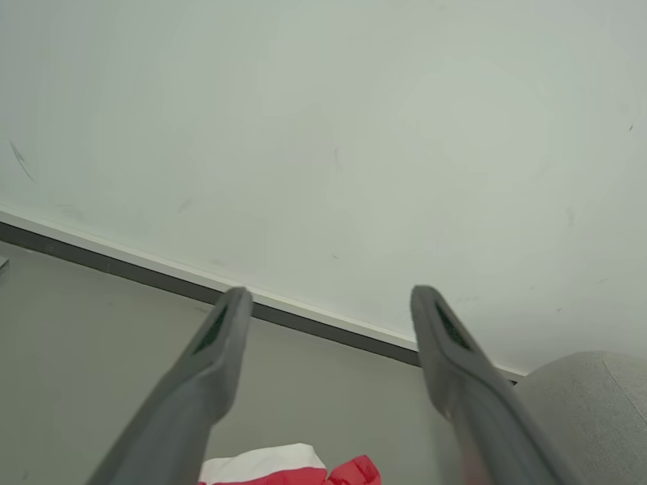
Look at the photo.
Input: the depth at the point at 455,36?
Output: 56.7 centimetres
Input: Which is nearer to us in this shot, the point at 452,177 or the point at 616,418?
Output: the point at 616,418
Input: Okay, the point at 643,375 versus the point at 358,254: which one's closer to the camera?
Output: the point at 643,375
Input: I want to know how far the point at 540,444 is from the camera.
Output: 6.1 centimetres
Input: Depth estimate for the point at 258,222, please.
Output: 71.7 centimetres
